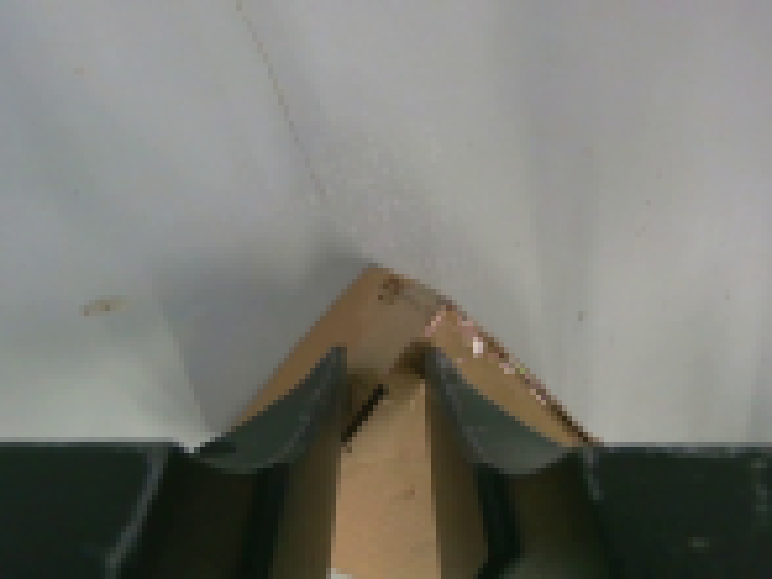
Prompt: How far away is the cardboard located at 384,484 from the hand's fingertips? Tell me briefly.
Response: Approximately 4.5cm.

